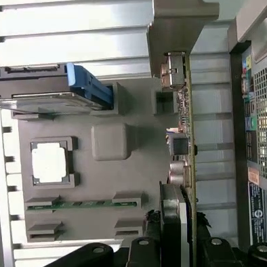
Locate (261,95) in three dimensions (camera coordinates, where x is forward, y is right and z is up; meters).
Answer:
(0.262, 0.131, 0.040)

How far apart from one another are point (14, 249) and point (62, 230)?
0.257ft

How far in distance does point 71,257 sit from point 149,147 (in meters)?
0.258

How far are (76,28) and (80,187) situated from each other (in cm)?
21.0

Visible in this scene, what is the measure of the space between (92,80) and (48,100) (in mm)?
40

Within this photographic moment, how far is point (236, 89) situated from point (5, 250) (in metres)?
0.375

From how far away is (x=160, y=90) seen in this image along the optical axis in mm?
308

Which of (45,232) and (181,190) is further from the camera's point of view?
(45,232)

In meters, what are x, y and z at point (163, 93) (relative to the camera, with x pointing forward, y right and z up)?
(0.311, 0.036, 0.047)

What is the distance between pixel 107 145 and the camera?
21.1 centimetres

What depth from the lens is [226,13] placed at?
33.7 cm

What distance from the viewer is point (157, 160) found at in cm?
34.7

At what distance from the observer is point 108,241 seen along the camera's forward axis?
362mm

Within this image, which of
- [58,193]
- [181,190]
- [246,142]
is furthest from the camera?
[58,193]

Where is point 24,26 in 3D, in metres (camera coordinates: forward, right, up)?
(0.374, -0.143, 0.142)

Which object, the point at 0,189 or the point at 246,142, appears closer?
the point at 246,142

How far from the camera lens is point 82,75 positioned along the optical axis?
0.204 metres

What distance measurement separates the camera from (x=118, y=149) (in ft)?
0.689

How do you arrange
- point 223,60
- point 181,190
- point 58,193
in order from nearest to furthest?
point 181,190, point 223,60, point 58,193

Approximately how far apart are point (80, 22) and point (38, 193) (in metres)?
0.232

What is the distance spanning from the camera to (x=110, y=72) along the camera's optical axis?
1.182 ft

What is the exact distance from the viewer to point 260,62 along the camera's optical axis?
0.260 m

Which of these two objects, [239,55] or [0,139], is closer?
[239,55]
